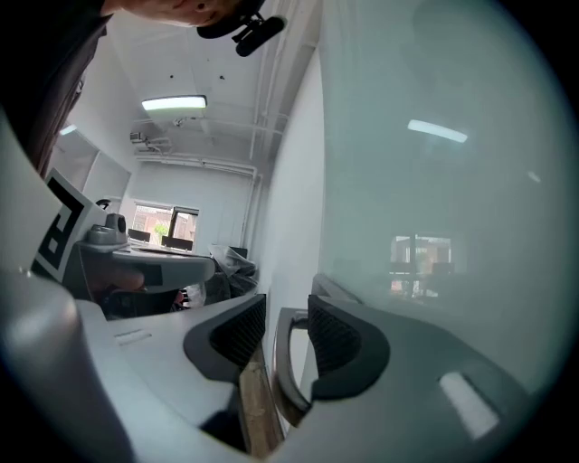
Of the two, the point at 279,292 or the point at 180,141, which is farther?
the point at 180,141

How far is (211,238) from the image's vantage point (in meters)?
2.903

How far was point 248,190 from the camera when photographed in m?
3.268

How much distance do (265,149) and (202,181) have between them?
1.794m

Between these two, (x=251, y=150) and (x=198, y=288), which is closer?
(x=198, y=288)

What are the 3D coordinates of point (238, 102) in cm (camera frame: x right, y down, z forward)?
(-96.9, -242.9, 204.9)

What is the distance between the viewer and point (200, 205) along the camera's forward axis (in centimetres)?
296.5

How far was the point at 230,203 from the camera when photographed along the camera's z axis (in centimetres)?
312.5

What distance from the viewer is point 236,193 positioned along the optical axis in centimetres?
318.9

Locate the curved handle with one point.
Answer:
[283,362]

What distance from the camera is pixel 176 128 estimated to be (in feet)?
8.341

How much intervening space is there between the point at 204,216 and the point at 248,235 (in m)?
1.168

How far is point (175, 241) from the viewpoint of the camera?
106.96 inches

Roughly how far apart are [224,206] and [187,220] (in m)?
1.050

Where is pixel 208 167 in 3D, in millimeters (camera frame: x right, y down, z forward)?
(-1953, -1451, 2951)

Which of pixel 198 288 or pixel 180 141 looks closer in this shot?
pixel 198 288

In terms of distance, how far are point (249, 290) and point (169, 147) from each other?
12.998ft

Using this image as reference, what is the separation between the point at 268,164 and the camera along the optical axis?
347.3 centimetres
